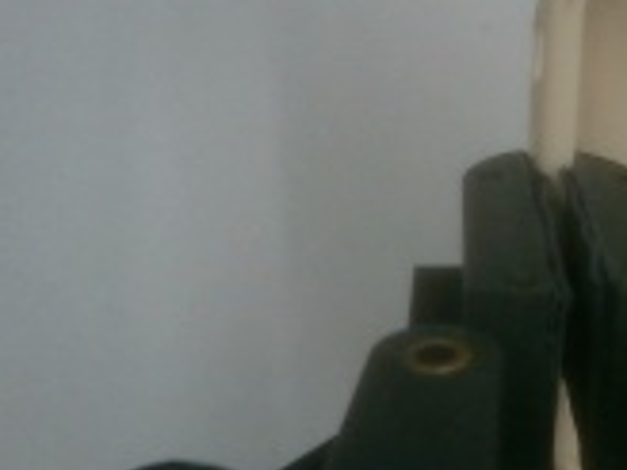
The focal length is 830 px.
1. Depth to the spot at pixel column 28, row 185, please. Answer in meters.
Around 0.197 meters
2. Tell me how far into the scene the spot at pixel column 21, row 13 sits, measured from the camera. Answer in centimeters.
Around 21.1 centimeters
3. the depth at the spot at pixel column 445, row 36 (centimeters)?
Around 20.9 centimeters
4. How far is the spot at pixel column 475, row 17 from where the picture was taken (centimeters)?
Around 21.1 centimeters
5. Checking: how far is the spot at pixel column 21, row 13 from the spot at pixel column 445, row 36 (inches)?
Around 4.1 inches
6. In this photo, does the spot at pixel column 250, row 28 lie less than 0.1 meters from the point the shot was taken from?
No
